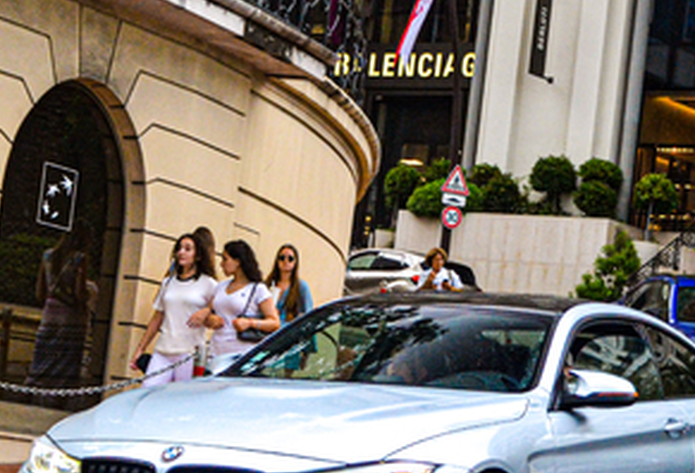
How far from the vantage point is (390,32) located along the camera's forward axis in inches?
2078

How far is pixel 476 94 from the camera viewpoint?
48.4 meters

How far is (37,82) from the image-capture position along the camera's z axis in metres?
14.4

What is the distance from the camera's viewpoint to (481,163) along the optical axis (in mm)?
46723

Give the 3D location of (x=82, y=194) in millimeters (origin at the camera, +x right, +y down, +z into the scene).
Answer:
(-2193, -346, 15695)

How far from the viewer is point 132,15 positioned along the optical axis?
15492mm

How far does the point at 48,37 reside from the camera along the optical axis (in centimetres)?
1454

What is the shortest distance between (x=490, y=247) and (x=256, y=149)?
87.8ft

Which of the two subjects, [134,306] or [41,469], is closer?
[41,469]

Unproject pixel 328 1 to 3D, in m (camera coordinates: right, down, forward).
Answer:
(-0.18, -2.24, 18.20)

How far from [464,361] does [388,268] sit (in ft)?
101

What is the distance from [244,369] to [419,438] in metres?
1.57

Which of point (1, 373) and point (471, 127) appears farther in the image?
point (471, 127)

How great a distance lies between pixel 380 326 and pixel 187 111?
8.14 meters

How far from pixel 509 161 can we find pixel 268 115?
1173 inches

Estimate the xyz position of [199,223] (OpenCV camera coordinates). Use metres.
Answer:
(-1.29, -0.11, 16.49)

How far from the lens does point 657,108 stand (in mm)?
47862

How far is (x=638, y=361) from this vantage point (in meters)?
8.69

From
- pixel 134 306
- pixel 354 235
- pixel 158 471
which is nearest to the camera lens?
pixel 158 471

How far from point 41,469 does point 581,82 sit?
133 feet

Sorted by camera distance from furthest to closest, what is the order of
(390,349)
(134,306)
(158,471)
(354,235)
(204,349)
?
(354,235) > (134,306) > (204,349) > (390,349) > (158,471)

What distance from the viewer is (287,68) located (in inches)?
673

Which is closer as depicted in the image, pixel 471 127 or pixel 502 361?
pixel 502 361
